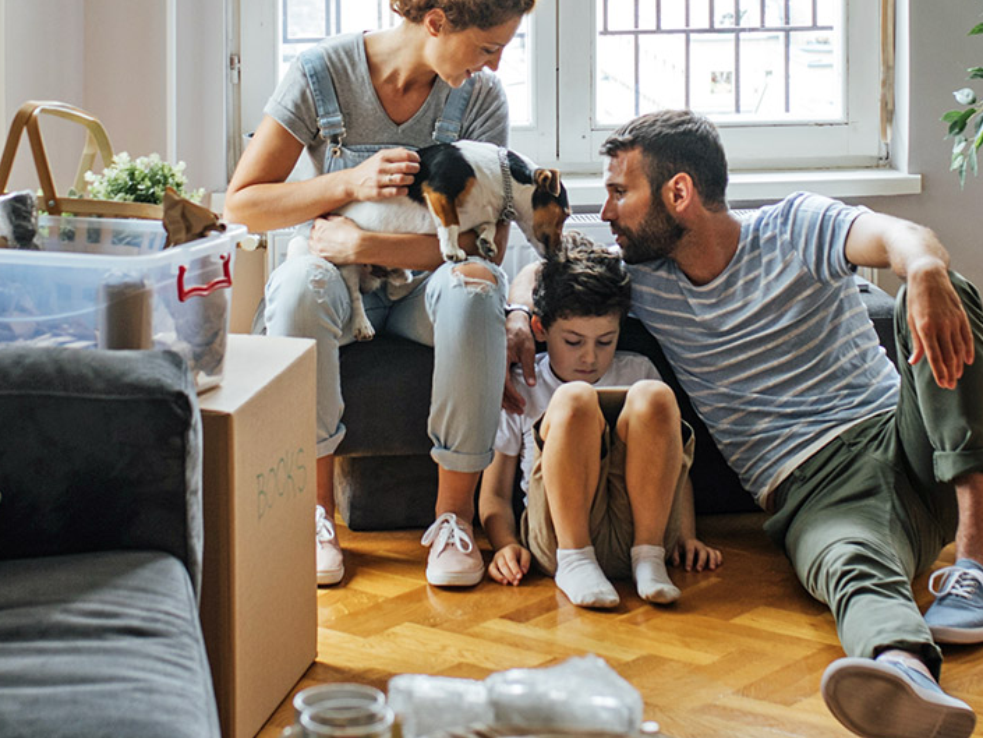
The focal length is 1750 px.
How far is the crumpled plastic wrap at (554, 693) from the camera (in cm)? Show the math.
Endpoints: (486, 690), (640, 695)
Physical size ≈ 10.5 cm
Apparent size = sqrt((640 - 486)^2 + (695 - 690)^2) = 154 px
Distance = focal length * physical size / apparent size = 1750 * 10.5 / 154 = 119.3 cm
